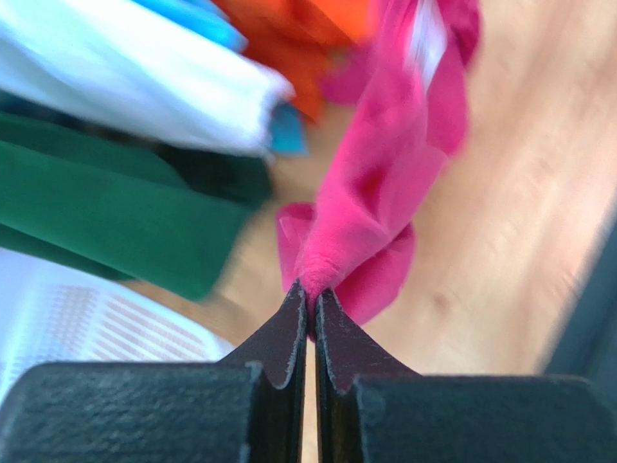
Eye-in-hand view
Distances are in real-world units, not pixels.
direct distance point column 557, row 95–point column 583, row 206 ... 12.5 cm
direct distance point column 540, row 200–point column 595, row 65 ... 15.4 cm
direct distance point column 279, row 74–point column 604, row 368 ... 47.6 cm
point column 557, row 95 distance from viewpoint ... 44.8 cm
camera range to point column 583, row 206 ... 42.4 cm
point column 180, row 385 z distance from camera ... 3.3 cm
point column 540, row 200 distance to camera ... 44.1 cm
nearer to lens (point column 604, row 368 / point column 279, row 74) ... point column 604, row 368
